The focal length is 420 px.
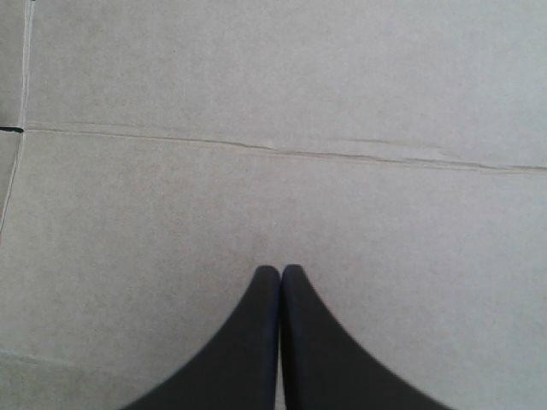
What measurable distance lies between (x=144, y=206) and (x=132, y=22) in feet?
0.276

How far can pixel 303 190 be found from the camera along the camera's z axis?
0.179 meters

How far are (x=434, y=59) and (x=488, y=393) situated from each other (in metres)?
0.135

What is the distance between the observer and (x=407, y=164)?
0.565 ft

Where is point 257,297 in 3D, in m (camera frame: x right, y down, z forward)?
(-0.003, 0.026, 0.098)

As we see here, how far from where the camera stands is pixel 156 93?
0.192m

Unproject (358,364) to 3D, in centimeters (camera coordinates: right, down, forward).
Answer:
(1.5, 3.1, 7.3)

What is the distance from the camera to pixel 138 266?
19.1cm

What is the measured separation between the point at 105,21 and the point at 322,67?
0.103 metres

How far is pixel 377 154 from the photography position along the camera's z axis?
0.572ft

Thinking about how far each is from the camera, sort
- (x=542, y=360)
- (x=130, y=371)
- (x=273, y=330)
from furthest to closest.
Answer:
(x=130, y=371) > (x=542, y=360) > (x=273, y=330)

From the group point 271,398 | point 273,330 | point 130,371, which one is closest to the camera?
point 271,398

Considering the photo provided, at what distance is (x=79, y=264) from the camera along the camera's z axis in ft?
0.640

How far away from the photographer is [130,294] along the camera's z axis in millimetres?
191

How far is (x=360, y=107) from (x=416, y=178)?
37 mm

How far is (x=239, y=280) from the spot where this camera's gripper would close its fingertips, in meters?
0.063

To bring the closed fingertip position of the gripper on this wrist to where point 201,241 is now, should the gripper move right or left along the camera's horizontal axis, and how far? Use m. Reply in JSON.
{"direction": "left", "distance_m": 0.033}

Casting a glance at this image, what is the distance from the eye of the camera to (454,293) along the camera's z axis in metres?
0.170

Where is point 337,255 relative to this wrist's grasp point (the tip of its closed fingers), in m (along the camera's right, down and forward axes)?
(0.026, -0.002, 0.054)

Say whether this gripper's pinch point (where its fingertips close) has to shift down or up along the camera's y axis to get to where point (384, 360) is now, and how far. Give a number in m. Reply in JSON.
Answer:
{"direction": "down", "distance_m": 0.040}

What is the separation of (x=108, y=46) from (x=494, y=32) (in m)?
0.165

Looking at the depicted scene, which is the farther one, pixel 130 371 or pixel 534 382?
pixel 130 371

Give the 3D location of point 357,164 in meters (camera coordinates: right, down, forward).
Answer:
(0.035, -0.009, 0.176)

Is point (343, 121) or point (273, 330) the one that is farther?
point (343, 121)

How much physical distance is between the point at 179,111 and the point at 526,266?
157 millimetres

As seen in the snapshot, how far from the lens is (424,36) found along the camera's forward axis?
172 mm
